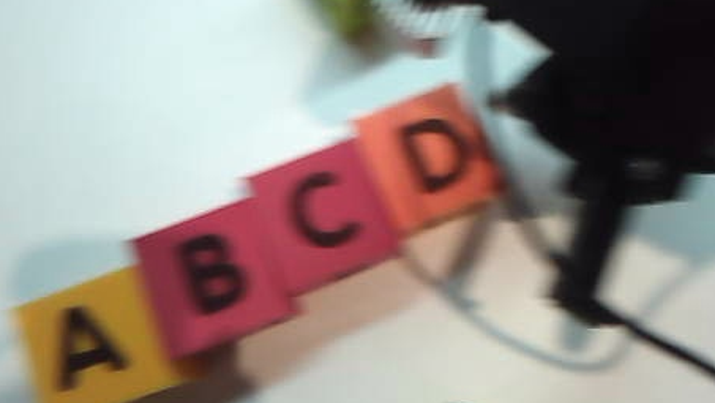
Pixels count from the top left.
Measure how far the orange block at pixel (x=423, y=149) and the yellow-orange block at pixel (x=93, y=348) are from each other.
It's about 6.0 inches.

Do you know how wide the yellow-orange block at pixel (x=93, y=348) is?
Roughly 1.9 inches.

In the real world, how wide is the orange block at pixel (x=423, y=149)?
Around 1.9 inches, I'd say.

